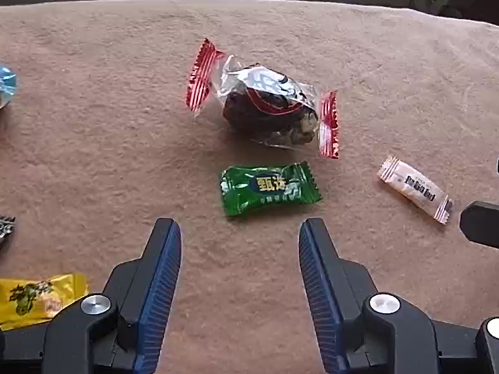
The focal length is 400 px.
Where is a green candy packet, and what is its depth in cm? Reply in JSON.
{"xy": [246, 188], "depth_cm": 18.4}
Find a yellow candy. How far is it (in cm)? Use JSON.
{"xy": [16, 302], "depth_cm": 12.3}
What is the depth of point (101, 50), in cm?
23.7
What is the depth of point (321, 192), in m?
0.197
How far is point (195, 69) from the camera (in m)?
0.209
